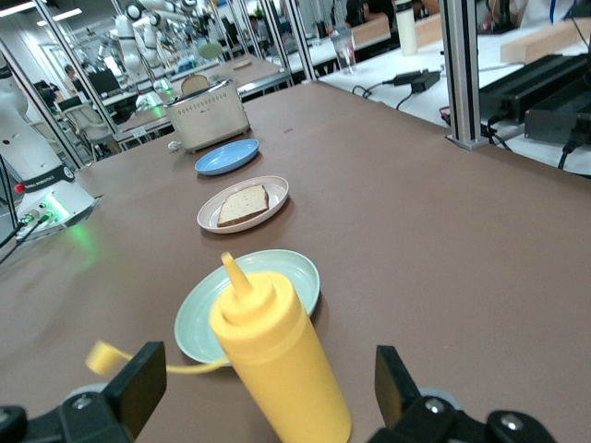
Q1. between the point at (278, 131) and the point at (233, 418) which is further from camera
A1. The farther one is the point at (278, 131).

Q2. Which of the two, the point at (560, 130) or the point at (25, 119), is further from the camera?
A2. The point at (25, 119) lies farther out.

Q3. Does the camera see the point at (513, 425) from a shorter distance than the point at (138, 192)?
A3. Yep

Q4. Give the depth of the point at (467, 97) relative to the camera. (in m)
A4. The point at (467, 97) sits about 0.641 metres away.

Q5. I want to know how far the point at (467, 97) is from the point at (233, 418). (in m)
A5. Roughly 0.632 metres.

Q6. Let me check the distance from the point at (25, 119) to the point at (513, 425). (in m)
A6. It comes to 1.219 metres.

